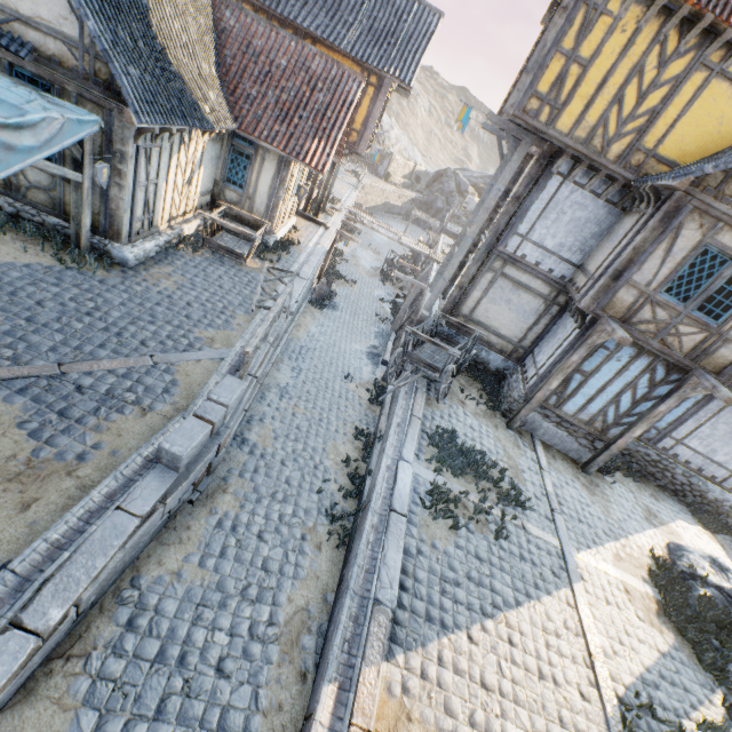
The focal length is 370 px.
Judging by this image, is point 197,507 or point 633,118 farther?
point 633,118

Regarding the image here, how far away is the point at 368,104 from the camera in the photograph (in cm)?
1593

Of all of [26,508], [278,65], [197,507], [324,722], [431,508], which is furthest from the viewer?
[278,65]

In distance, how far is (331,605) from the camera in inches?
233

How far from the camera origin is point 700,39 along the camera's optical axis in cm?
800

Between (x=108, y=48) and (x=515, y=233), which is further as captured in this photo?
(x=515, y=233)

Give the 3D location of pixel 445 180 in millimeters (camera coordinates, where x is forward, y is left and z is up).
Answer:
(51062, -11090, 25930)

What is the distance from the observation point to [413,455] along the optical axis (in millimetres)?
8156

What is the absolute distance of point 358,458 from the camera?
9.65 metres

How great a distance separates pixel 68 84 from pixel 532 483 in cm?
1379

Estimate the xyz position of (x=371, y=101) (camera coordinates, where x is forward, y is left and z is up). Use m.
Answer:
(15.86, -0.22, 11.47)

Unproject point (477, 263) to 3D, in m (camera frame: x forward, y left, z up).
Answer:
(11.92, -3.63, 3.33)

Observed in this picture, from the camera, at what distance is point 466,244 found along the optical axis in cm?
1173

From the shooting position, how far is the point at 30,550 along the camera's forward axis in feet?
13.8

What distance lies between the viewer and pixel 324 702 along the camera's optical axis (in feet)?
14.0

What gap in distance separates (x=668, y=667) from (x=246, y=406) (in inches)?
394

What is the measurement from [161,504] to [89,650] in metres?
1.67

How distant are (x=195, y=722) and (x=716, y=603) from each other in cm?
1042

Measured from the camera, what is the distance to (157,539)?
5.63 m

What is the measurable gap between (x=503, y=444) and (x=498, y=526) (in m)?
3.09

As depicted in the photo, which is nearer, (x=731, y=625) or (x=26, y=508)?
(x=26, y=508)

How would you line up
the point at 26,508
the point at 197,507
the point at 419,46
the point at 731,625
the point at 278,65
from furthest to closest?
1. the point at 419,46
2. the point at 278,65
3. the point at 731,625
4. the point at 197,507
5. the point at 26,508

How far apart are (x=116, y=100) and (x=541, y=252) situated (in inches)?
449
